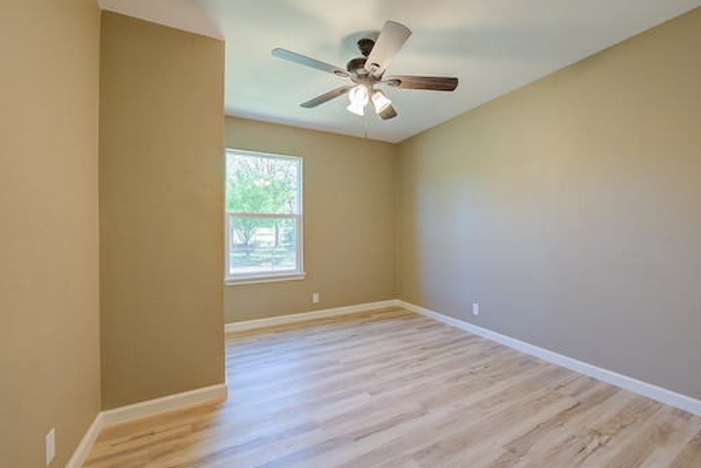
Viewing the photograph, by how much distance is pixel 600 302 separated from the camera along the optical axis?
2234mm

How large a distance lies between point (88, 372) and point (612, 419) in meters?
3.10

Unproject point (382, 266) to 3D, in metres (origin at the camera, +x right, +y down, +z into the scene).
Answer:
(0.53, 0.50, 4.66)

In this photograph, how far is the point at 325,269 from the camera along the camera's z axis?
432cm

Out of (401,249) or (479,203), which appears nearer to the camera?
(479,203)

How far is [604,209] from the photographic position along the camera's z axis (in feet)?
7.22

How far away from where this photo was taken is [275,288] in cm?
404

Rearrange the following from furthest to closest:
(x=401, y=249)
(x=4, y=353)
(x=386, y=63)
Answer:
(x=401, y=249) → (x=386, y=63) → (x=4, y=353)

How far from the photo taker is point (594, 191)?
2262 mm

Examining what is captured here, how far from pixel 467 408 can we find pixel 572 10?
2657mm

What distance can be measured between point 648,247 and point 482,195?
156 cm

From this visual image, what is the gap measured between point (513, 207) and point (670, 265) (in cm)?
128

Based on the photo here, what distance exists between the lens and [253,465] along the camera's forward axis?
161 cm

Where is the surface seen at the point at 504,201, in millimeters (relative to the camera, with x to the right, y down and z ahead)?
(1618, -342, 3018)

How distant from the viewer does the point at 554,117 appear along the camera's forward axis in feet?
8.30

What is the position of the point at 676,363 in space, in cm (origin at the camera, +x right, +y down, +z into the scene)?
(218, 86, 181)

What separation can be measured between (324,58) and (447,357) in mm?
2817

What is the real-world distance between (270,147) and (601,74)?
11.3ft

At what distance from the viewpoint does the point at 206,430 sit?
193 cm

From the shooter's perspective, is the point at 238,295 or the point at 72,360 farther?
the point at 238,295

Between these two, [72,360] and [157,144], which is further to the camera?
[157,144]

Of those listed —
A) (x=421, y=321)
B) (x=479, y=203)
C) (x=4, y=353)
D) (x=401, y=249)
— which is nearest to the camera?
(x=4, y=353)

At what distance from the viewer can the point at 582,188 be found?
234 centimetres
